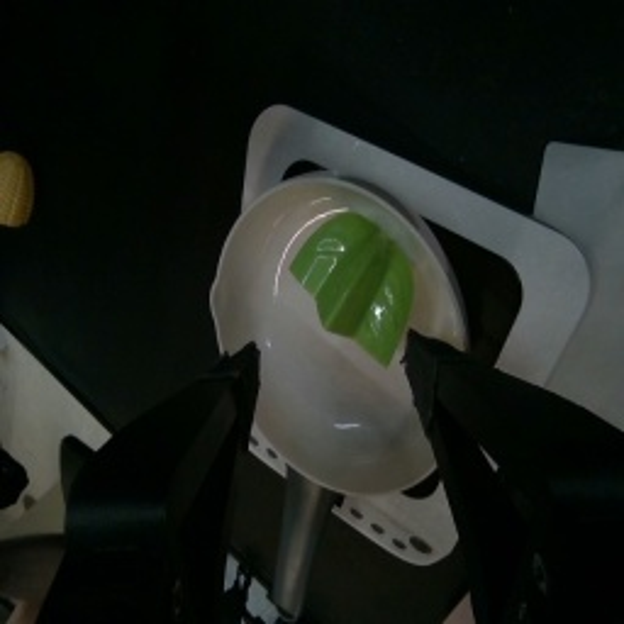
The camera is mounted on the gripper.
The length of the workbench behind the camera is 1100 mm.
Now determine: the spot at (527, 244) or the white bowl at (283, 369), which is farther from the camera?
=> white bowl at (283, 369)
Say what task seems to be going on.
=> handling toy food in a pan
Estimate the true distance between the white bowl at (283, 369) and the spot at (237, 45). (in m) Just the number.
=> 0.141
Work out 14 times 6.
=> 84
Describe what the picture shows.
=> A dark gripper reaches over a white pan holding a shiny green ridged object, with a white cutting-board-like frame beneath it on a dark surface.
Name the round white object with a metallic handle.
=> a white pan
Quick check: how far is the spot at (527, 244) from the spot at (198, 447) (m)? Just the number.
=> 0.136
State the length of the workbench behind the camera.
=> 1100 mm
